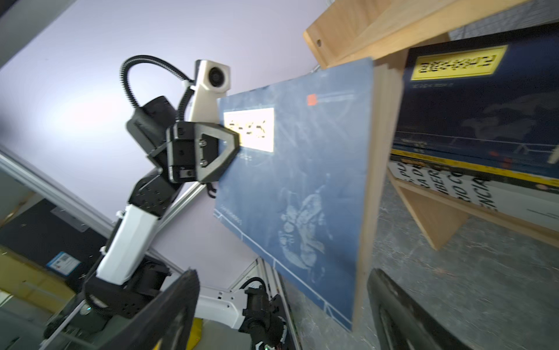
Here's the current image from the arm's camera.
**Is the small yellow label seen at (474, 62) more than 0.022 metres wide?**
Yes

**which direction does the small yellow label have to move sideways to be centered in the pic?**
Left

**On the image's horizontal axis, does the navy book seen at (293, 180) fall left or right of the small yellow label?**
Left

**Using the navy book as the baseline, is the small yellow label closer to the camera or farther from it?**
Farther

